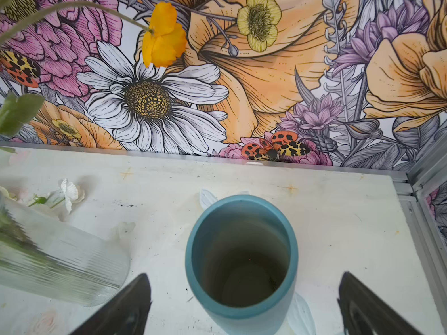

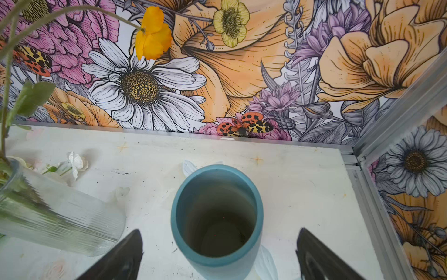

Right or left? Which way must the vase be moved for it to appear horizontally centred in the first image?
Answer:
Right.
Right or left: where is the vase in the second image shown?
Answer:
Left.
